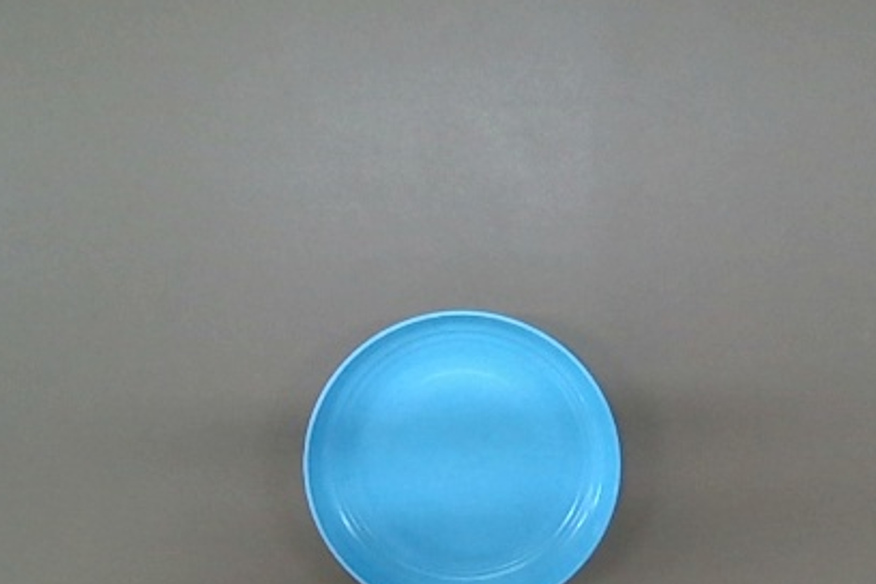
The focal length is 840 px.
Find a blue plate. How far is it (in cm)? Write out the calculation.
Location: (462, 462)
Opposite edges: (305, 464), (619, 464)
Size in the image = 619 - 305 = 314 px
Physical size ≈ 19.5 cm
Depth = focal length * physical size / size in the image = 840 * 19.5 / 314 = 52.2 cm
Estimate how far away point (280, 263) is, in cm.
52.5
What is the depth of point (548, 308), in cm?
53.1
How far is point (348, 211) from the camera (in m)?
0.522
